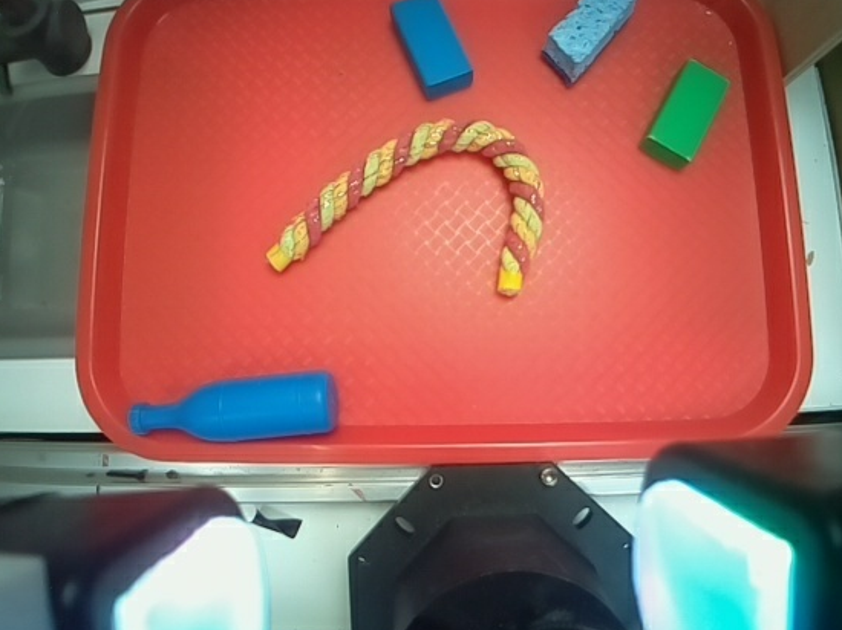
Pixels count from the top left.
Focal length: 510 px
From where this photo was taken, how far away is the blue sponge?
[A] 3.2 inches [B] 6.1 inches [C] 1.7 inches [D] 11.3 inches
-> D
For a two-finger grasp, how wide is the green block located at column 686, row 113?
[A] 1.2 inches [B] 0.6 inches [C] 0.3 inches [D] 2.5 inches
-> A
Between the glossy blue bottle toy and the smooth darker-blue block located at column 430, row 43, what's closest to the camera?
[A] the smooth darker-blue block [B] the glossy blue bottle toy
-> B
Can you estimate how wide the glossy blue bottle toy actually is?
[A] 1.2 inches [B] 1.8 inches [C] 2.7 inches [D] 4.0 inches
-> A
